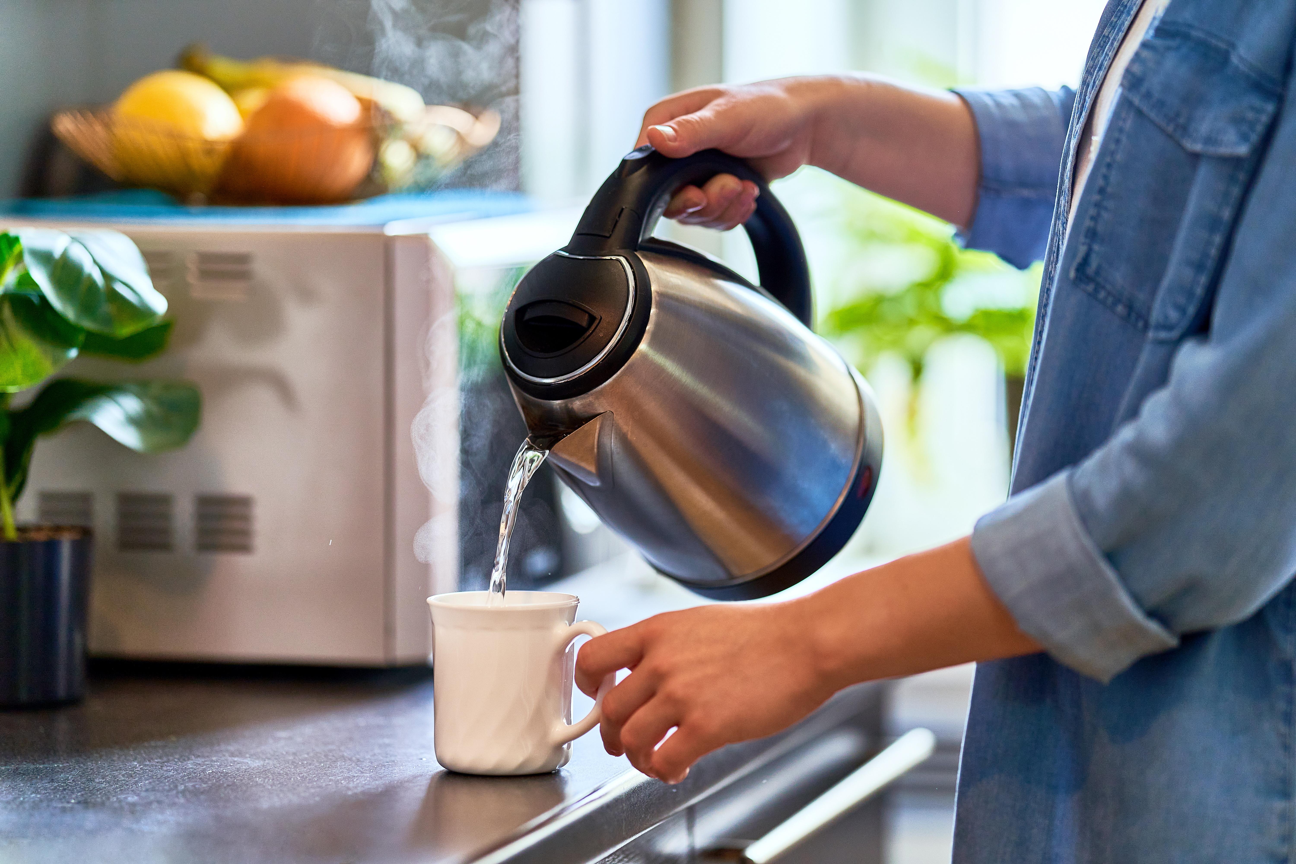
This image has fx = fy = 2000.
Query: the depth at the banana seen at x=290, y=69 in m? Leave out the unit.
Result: 1.54
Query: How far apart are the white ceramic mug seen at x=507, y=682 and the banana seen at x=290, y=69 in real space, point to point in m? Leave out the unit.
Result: 0.69
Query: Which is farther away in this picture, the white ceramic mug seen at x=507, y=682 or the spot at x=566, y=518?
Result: spot at x=566, y=518
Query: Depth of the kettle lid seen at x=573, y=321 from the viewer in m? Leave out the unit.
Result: 0.99
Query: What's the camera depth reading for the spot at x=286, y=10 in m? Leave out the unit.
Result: 1.61
